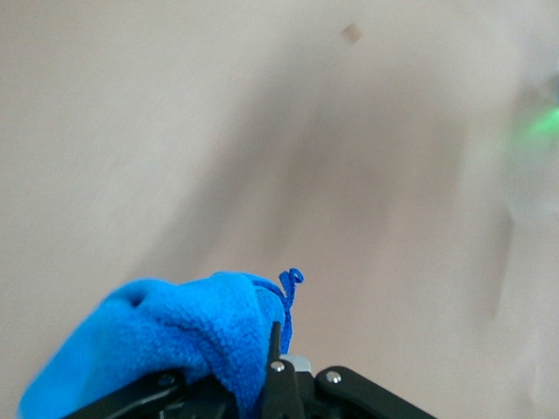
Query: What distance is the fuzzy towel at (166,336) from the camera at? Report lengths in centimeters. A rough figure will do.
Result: 10 cm.
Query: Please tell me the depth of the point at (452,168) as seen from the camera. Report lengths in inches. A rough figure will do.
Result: 21 in.
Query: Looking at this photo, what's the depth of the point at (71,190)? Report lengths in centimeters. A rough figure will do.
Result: 29 cm.
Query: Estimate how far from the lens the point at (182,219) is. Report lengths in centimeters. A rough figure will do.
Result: 33 cm.
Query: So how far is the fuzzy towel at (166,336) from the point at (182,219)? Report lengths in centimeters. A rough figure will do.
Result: 24 cm.
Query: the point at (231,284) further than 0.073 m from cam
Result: Yep.
